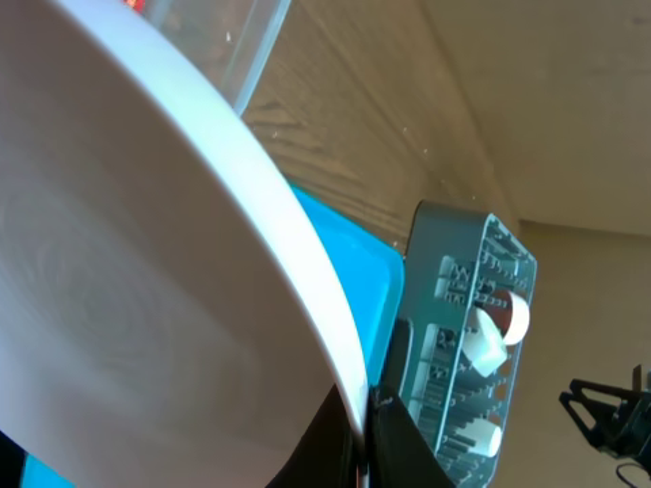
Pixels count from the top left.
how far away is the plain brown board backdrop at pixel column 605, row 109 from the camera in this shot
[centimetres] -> 62.5 cm
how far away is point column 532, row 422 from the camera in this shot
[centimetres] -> 104.9 cm
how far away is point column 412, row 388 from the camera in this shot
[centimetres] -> 58.4 cm
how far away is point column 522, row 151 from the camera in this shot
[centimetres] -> 81.6 cm
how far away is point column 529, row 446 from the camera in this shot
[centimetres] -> 104.1 cm
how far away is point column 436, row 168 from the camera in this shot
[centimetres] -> 65.9 cm
